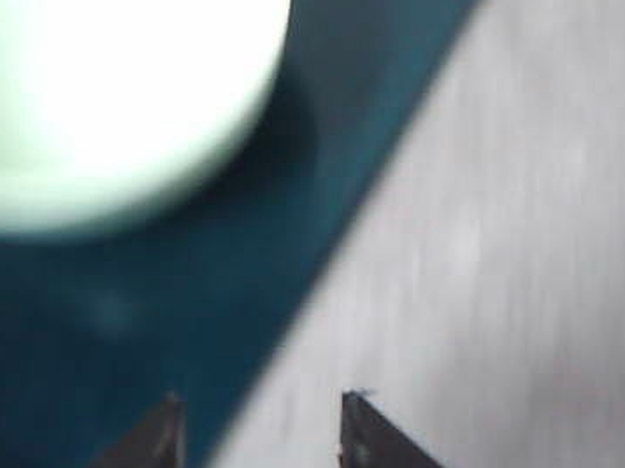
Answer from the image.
[request] How far from the camera would you say the spot at pixel x=246, y=386 is?
[reply] about 22 cm
[request] How far off is the spot at pixel x=129, y=177 from whoever took this picture?
[reply] about 19 cm
[request] Could you estimate how far the spot at pixel x=452, y=202 is from the camera?
[reply] about 24 cm
[request] please estimate depth for the spot at pixel x=132, y=446
[reply] about 10 cm
[request] Please report the distance between the lens and the spot at pixel x=481, y=102.
[reply] about 26 cm
[request] Give me the range from the camera to the spot at pixel x=102, y=354.
[reply] about 23 cm
